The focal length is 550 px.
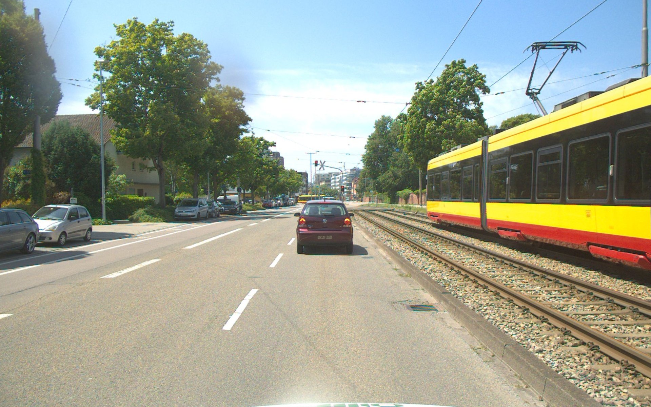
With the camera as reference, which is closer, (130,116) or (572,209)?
(572,209)

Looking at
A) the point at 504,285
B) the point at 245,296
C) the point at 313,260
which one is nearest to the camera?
the point at 245,296

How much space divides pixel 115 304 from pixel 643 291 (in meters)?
8.33

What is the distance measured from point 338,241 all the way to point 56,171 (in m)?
28.0

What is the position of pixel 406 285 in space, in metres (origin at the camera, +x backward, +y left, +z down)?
(-9.97, -1.37, 1.47)

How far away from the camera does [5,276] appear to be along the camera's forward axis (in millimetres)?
12272

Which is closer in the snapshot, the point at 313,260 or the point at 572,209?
the point at 572,209

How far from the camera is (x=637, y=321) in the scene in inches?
273

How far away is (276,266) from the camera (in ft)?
41.8

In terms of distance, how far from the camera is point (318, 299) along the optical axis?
333 inches

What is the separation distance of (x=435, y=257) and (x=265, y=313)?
7485 millimetres

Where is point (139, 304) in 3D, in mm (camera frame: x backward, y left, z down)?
(-7910, 2763, 1438)

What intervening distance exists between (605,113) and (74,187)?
34.1 meters

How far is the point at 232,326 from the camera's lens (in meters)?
6.65

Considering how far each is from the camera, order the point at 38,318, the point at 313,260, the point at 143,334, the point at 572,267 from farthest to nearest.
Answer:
the point at 313,260 > the point at 572,267 > the point at 38,318 > the point at 143,334

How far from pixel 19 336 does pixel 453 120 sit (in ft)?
195

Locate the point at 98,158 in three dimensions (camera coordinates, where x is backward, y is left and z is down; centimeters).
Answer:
(-3767, 1602, -275)

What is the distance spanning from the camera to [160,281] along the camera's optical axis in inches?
400

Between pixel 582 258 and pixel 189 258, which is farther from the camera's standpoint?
pixel 189 258

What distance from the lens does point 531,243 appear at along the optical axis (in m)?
15.7

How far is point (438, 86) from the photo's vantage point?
63.1 m

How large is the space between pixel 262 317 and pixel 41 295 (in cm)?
407

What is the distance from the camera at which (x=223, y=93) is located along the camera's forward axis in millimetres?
55680
